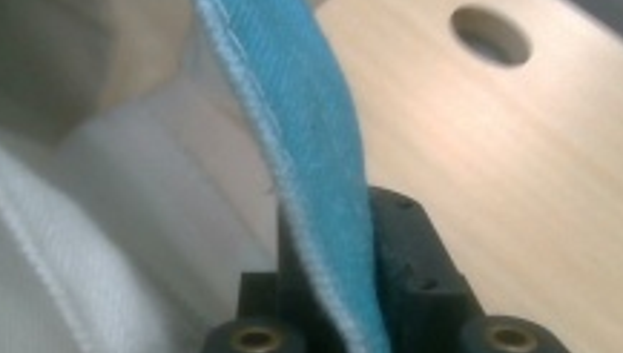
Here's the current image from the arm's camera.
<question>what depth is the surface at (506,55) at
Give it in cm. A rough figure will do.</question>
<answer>35 cm.</answer>
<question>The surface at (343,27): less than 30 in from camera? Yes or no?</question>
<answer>yes</answer>
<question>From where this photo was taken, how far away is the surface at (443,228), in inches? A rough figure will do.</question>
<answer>The camera is 10 in from the surface at (443,228).</answer>
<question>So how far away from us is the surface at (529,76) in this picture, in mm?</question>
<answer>I'd say 344 mm.</answer>
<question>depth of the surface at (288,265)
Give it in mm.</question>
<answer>Estimated at 82 mm.</answer>
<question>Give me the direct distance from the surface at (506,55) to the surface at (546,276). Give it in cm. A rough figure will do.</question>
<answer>Just about 14 cm.</answer>
